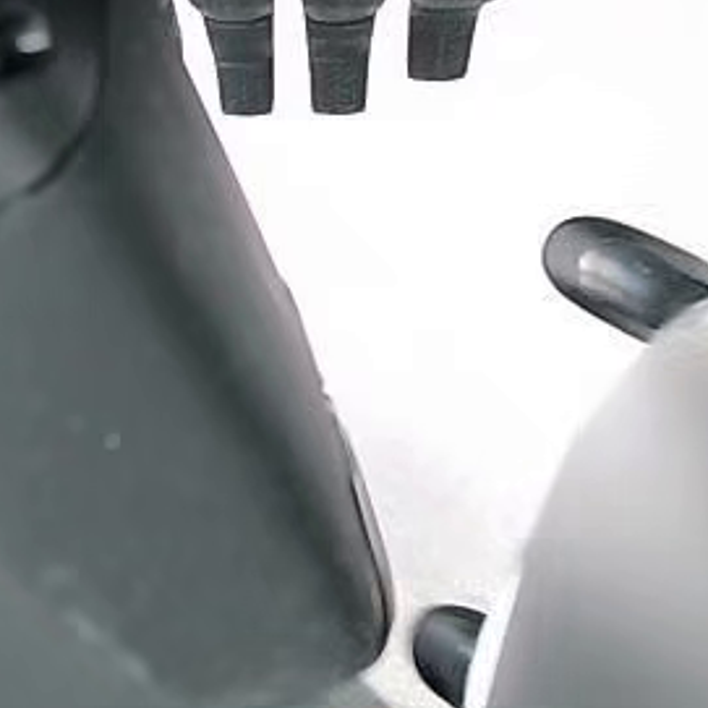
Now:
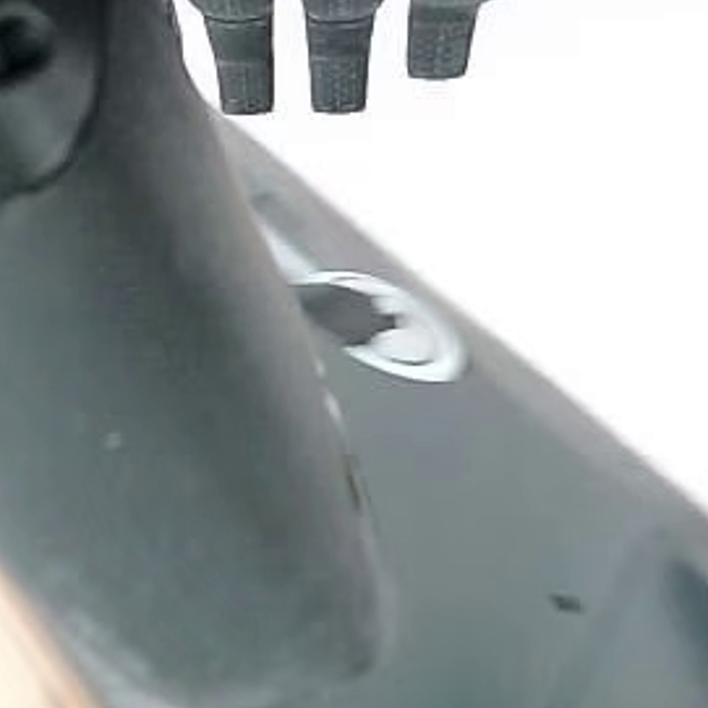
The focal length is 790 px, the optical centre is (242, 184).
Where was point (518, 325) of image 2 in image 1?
hidden
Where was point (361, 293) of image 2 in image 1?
hidden
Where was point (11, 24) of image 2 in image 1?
on the gripper
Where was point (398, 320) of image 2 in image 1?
hidden
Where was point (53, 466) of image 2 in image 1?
on the gripper
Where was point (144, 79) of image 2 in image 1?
on the gripper
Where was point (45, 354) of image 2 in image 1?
on the gripper
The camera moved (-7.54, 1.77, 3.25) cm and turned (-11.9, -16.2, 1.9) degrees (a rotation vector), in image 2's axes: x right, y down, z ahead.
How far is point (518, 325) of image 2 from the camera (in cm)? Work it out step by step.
Match in image 1: hidden, so can't triangulate
Estimated depth: about 64.8 cm
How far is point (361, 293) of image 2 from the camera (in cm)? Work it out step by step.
Match in image 1: hidden, so can't triangulate
Estimated depth: about 63.7 cm
